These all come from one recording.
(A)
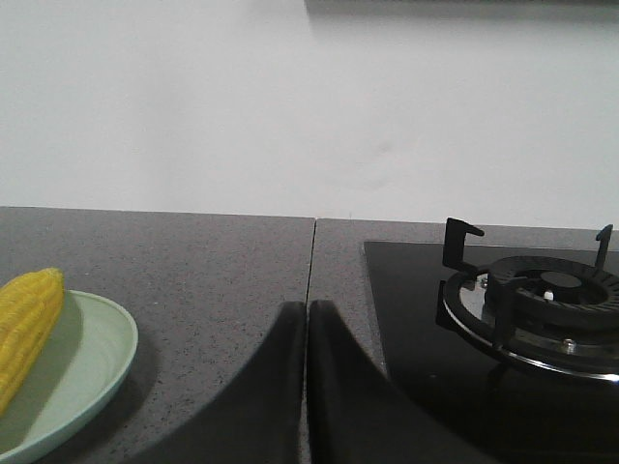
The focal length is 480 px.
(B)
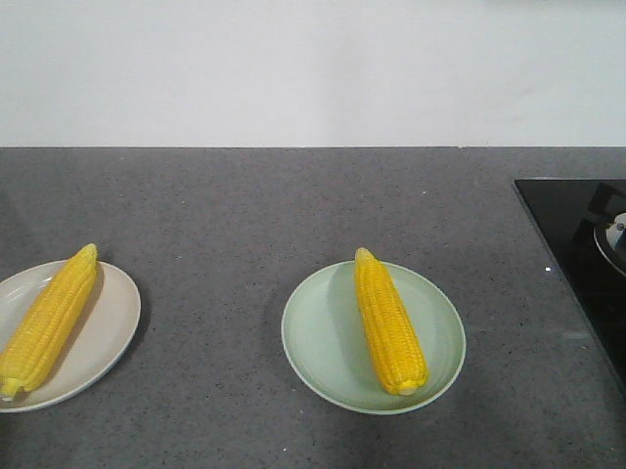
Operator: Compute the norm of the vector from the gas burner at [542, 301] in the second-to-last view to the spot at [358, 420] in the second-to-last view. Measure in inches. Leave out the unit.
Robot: 13.3
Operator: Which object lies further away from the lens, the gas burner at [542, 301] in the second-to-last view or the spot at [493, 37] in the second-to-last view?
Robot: spot at [493, 37] in the second-to-last view
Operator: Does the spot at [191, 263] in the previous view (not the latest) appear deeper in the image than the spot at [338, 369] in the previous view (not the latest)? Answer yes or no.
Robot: Yes
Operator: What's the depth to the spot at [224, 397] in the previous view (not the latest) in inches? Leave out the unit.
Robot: 2.9
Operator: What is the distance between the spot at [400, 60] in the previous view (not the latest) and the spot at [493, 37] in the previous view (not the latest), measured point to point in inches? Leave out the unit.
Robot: 4.5
